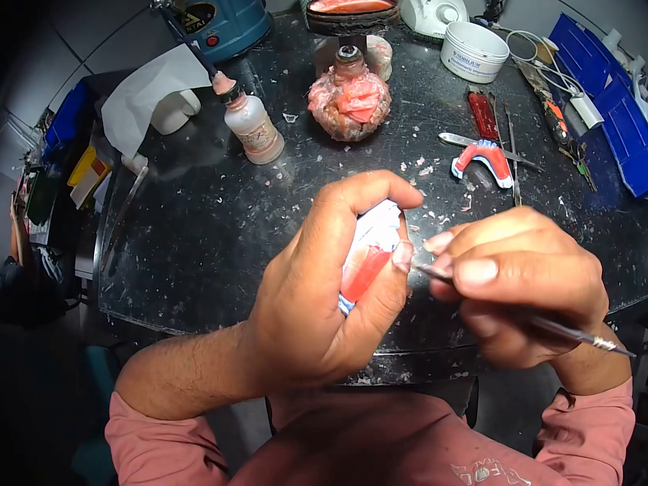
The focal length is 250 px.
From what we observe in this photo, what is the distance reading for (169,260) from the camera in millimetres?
254

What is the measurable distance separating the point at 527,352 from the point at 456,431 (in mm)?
223

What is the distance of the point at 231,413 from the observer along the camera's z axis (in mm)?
885

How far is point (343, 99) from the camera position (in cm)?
18.2

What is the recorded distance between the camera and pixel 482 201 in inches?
8.57

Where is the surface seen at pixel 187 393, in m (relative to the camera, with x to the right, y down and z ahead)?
(-0.116, 0.120, 0.154)

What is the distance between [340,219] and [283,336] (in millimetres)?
56

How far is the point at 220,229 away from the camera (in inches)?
9.86

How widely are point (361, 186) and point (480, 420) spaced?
1.285 m

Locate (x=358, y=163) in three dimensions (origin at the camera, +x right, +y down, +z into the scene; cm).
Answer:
(3.3, -8.2, 24.4)

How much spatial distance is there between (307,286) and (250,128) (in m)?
0.172

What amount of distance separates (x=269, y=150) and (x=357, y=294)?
196mm

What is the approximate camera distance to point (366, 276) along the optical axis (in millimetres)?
106

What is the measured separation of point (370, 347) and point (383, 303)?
0.080ft

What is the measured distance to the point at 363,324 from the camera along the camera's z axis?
106mm

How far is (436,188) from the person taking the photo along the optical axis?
228 mm

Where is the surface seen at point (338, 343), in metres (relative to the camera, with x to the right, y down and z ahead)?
(0.006, 0.047, 0.110)

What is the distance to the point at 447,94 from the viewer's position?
24.9 centimetres
